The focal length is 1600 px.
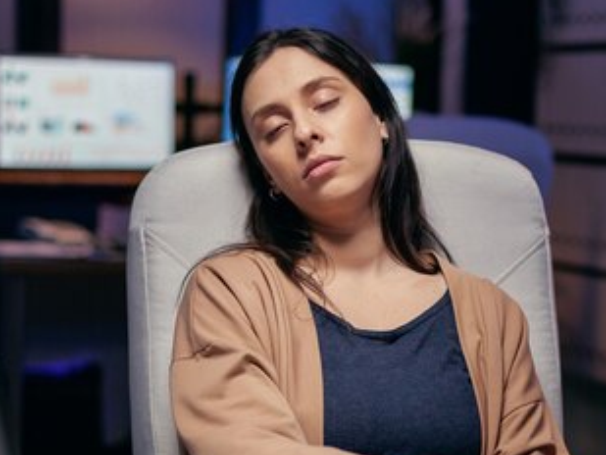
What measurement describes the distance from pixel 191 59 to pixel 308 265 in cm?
398

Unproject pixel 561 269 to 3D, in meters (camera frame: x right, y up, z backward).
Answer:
(0.82, -0.13, -5.03)

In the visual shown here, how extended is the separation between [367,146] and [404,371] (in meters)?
0.29

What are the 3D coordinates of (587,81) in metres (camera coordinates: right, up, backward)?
(0.87, 0.45, -4.88)

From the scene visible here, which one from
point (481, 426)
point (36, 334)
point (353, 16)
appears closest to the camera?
point (481, 426)

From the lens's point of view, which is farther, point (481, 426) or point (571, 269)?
point (571, 269)

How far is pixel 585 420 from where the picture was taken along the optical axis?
5033mm

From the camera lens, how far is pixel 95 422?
495cm

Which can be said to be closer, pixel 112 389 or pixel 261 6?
pixel 112 389

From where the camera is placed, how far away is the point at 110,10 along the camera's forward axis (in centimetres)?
580

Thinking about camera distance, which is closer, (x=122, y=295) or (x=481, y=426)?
(x=481, y=426)

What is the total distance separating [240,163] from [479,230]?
336 millimetres

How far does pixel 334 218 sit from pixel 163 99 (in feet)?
10.3

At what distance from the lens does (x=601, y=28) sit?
4.82 m

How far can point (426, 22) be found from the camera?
5547mm

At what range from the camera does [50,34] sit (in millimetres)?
5717

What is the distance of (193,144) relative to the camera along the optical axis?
5.37 meters

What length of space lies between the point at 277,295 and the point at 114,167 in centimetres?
319

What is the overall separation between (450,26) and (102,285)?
1548mm

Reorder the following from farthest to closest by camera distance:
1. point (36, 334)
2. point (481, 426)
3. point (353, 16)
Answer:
point (353, 16) > point (36, 334) > point (481, 426)

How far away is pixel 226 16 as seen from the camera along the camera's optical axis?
19.6ft

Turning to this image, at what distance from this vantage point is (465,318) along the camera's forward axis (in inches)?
78.1

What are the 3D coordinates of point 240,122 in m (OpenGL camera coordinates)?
(-0.08, 0.14, -2.08)
